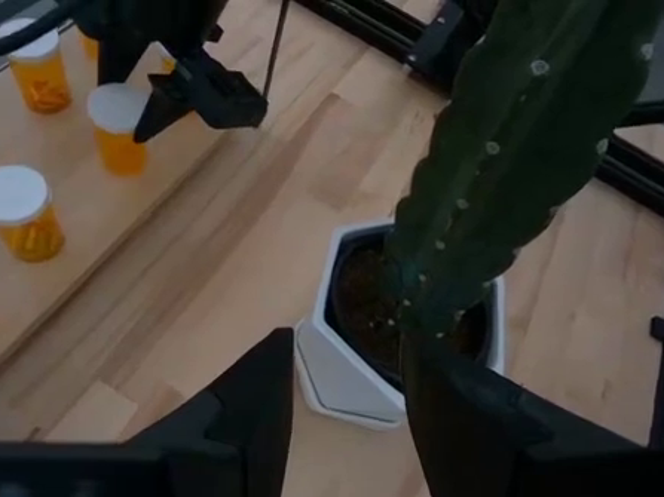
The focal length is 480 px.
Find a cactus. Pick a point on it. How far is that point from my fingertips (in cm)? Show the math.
Where the fingertips would meet: at (355, 355), depth ≈ 11.0 cm
Cactus: at (553, 73), depth ≈ 15.6 cm
Ahead = object depth - fingertip depth = 15.6 - 11.0 = 4.6 cm
Right of the fingertips ≈ 6.9 cm
Down from the fingertips ≈ -8.4 cm
Total distance = √(ahead² + right² + down²) = √(4.6² + 6.9² + (-8.4)²) = 11.8 cm
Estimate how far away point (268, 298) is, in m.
0.450
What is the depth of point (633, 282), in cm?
56.9
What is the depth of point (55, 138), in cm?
42.3
